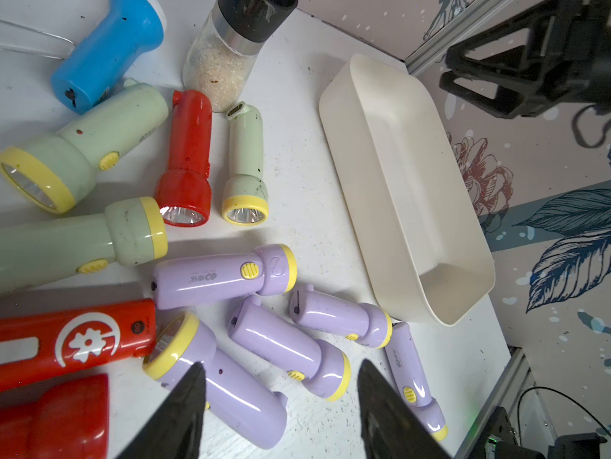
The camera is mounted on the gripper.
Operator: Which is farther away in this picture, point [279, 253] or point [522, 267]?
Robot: point [522, 267]
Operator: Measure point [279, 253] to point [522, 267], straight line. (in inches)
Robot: 26.3
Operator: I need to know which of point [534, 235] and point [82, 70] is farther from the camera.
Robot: point [534, 235]
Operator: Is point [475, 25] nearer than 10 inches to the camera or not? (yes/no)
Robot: No
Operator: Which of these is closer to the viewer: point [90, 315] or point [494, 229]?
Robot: point [90, 315]
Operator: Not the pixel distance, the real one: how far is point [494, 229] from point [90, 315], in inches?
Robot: 31.2
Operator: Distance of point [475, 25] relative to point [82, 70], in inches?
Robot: 31.8
